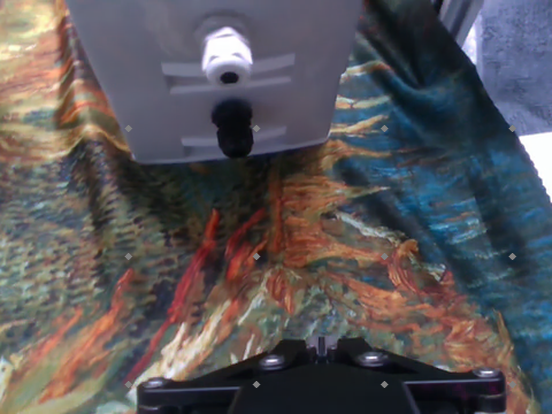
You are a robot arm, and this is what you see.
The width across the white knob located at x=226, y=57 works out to 3 centimeters.
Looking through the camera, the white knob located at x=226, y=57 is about 29 centimeters away.
